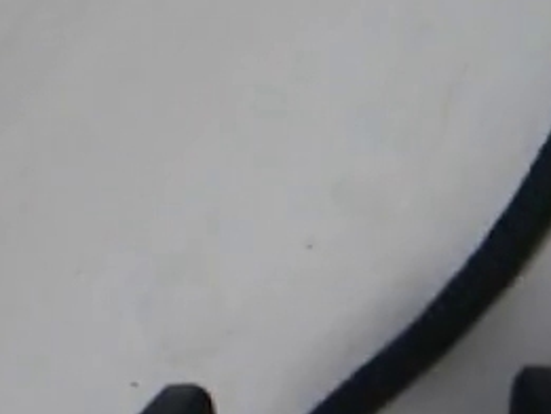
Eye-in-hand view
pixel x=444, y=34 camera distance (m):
0.15
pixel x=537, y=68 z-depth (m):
0.15
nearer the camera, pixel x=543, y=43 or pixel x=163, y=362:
pixel x=543, y=43
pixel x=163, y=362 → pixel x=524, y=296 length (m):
0.06
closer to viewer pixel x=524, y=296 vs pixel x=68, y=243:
pixel x=524, y=296
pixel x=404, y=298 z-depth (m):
0.16
